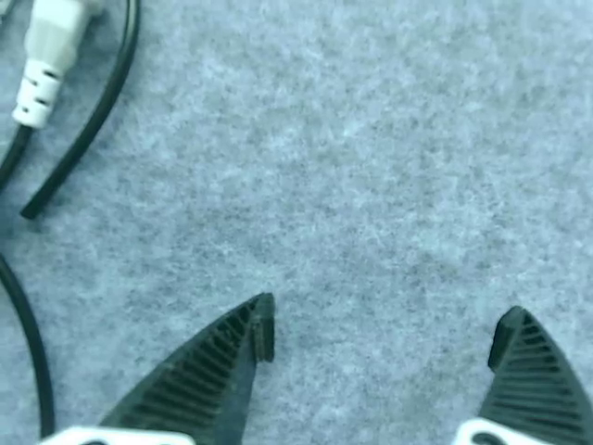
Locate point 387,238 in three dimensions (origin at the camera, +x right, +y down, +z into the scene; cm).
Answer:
(2.4, 0.5, 12.4)

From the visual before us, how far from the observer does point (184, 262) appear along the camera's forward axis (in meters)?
0.12

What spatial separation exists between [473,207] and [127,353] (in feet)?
0.36

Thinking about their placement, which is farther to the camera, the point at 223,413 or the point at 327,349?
the point at 327,349

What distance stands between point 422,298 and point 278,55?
0.272 ft

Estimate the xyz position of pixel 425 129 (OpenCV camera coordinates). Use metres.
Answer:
(0.035, -0.028, 0.126)

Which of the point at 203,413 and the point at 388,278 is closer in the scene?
the point at 203,413

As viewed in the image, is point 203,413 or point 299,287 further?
point 299,287

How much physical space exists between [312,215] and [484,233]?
2.07 inches

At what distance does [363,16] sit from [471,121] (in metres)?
0.04

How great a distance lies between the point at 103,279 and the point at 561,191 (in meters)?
0.14

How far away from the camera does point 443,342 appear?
12.6 centimetres

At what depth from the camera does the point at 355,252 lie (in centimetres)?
12.3

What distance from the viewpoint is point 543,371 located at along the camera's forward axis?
0.279ft

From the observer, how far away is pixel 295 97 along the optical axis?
12.2cm

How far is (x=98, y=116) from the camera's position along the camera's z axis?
111 millimetres

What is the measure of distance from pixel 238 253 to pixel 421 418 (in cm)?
7.3

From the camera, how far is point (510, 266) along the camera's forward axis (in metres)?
0.13

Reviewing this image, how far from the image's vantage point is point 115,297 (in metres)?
0.12

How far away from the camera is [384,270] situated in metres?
0.12

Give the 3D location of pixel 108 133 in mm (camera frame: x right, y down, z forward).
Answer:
(-55, -25, 116)
